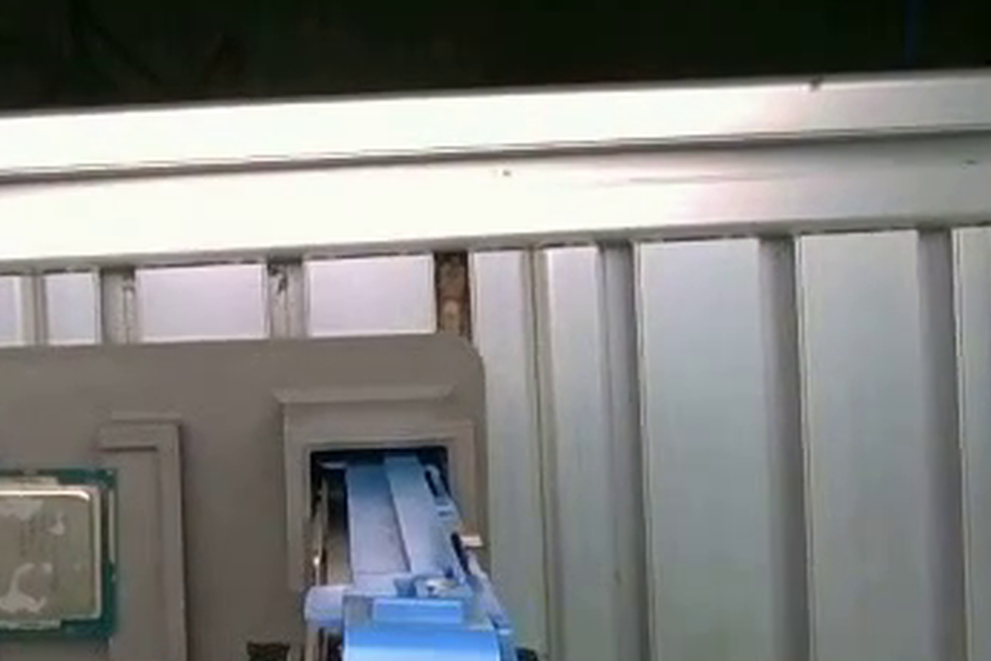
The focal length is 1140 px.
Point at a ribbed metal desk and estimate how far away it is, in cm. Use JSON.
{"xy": [857, 415], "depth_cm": 27.8}
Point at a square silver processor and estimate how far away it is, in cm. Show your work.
Location: (30, 556)
Endpoints: (31, 472), (31, 636)
Span in the image = 636 - 472 = 164 px
Real span ~ 3.7 cm
Depth = focal length * real span / span in the image = 1140 * 3.7 / 164 = 25.7 cm
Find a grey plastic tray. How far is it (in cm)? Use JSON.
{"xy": [196, 415], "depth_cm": 26.2}
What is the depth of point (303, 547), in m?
0.23
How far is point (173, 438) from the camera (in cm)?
25.5
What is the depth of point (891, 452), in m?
0.28
